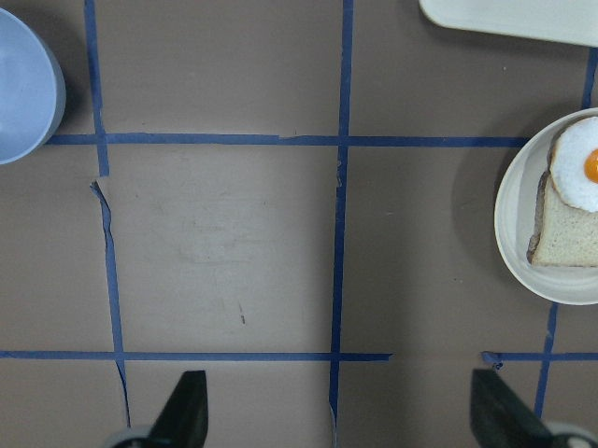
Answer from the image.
After turning this image 90 degrees to the left, is the bread slice at (563, 240) in the bottom or top half?
1. top 2. bottom
1.
In the camera view, which side of the bread slice at (563, 240), right or left, faces toward the gripper?
1. right 2. left
2.
